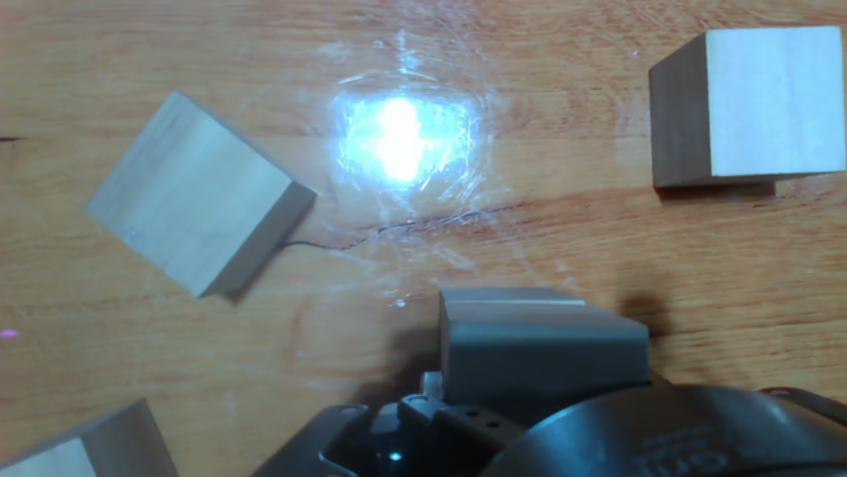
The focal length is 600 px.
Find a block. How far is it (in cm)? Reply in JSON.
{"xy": [201, 204], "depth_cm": 23.8}
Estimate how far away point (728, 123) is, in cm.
24.7
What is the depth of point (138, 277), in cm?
29.5
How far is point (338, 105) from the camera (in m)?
0.30
